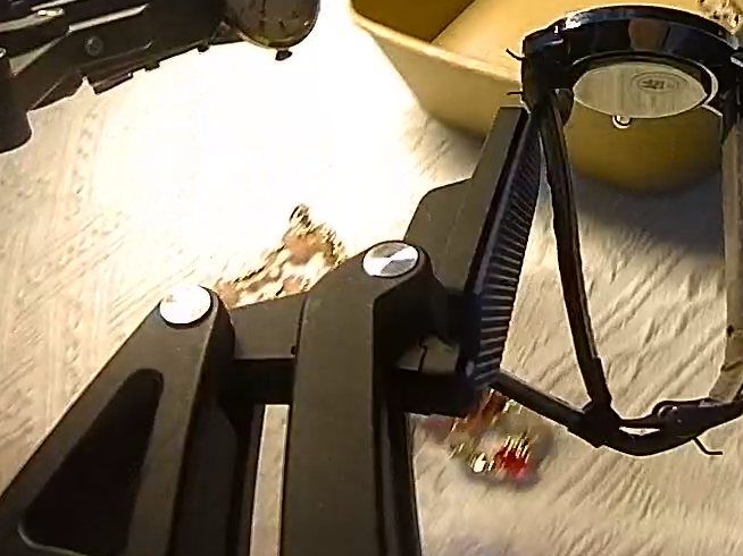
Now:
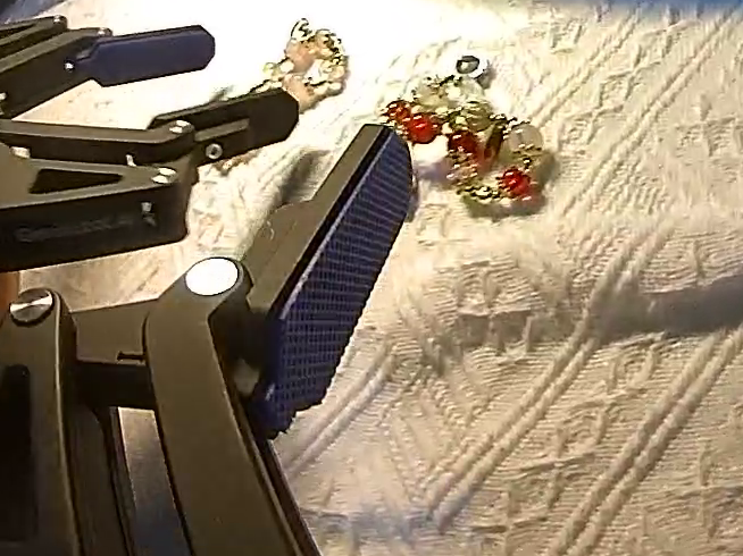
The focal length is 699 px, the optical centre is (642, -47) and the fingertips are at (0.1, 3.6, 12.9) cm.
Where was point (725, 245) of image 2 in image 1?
out of view
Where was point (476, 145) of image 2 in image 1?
[473, 409]
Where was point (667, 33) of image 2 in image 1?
[683, 309]
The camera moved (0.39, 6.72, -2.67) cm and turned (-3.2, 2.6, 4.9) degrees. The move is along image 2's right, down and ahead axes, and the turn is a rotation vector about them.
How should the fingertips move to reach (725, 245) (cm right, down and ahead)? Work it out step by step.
Same point in image 1: out of view, so can't triangulate
Depth by eye ~ 14.8 cm
Right of the camera ~ 1.9 cm
Down from the camera ~ 6.6 cm
From the fingertips = (right, down, depth) - fingertips = (1.9, 6.6, 14.8) - (0.1, 3.6, 12.9) = (1.8, 3.0, 1.9) cm
Between the fingers? no
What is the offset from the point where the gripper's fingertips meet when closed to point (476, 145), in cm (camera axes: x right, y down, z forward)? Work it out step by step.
Same point in image 1: (473, 409)
Lens distortion: too large to triangulate
Depth by eye ~ 19.3 cm
Right of the camera ~ -4.8 cm
Down from the camera ~ 5.6 cm
From the fingertips = (right, down, depth) - fingertips = (-4.8, 5.6, 19.3) - (0.1, 3.6, 12.9) = (-4.9, 2.0, 6.4) cm
Between the fingers? no
